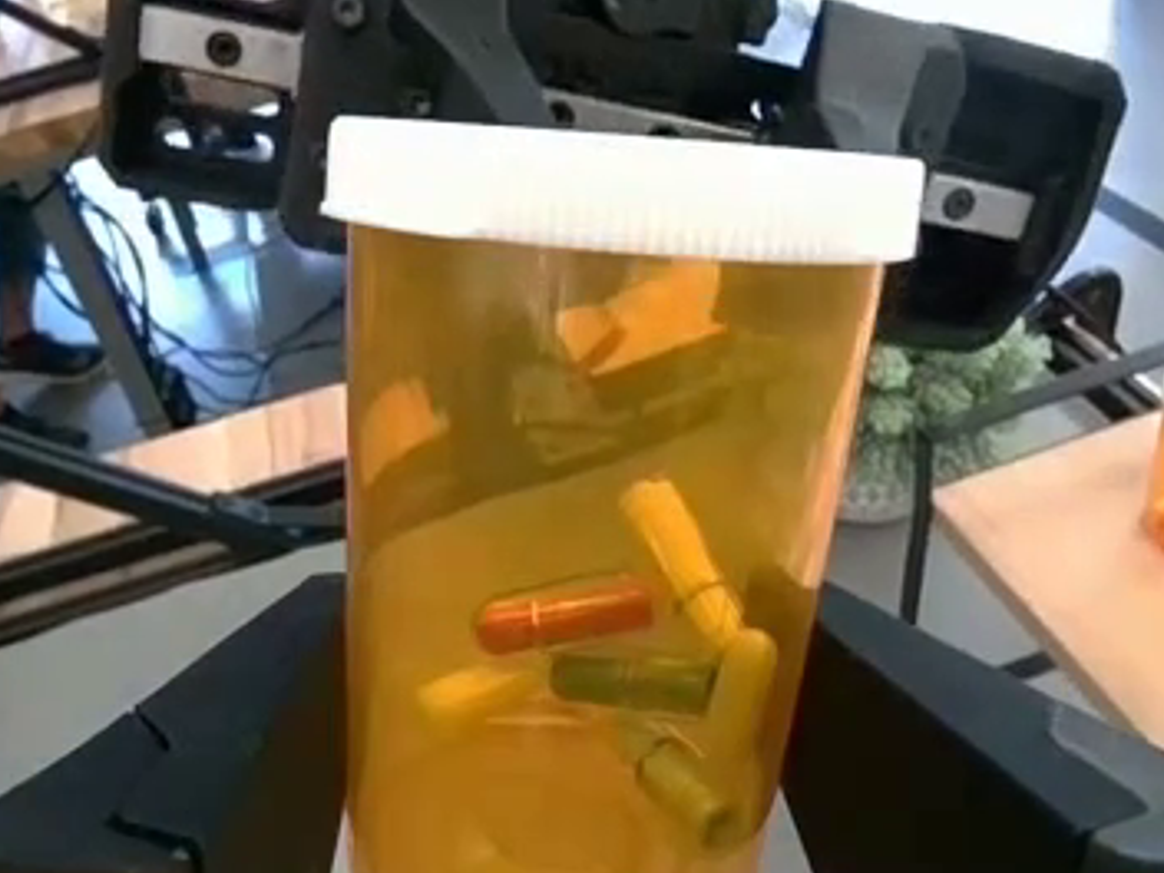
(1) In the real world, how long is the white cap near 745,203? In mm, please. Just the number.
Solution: 42
